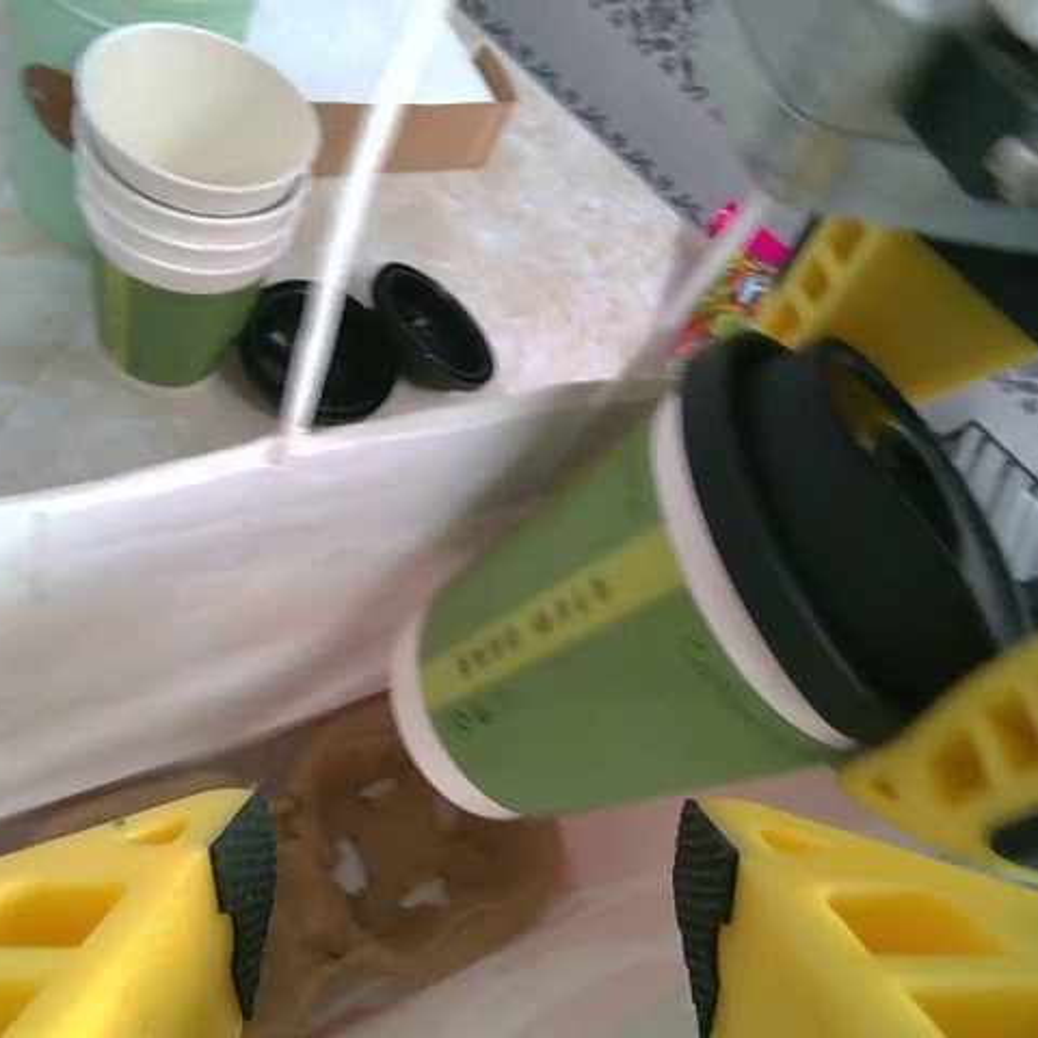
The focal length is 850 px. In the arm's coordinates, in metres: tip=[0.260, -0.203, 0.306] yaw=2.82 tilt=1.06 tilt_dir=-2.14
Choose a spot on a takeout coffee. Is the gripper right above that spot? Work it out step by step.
Takeout coffee: at (593, 673)
Spot straight below the gripper: (171, 980)
Offset right in the picture ≈ 0.041 m
Offset up in the picture ≈ 0.040 m
Picture right, in the arm's axes = (cos(yaw), sin(yaw)) = (cos(2.82), sin(2.82)) = (-0.949, 0.316)
Picture up, in the arm's axes = (-sin(yaw), cos(yaw)) = (-0.316, -0.949)
Move = offset right × picture right + offset up × picture up = 0.041 × (-0.949, 0.316) + 0.040 × (-0.316, -0.949) = (-0.052, -0.025) m
Target = tip + move = (0.260, -0.203) + (-0.052, -0.025) = (0.208, -0.228) m
Length of the move = √((-0.052)² + (-0.025)²) = 0.058 m
Lined up (within 0.02 m)? 0.058 ≥ 0.02, so no
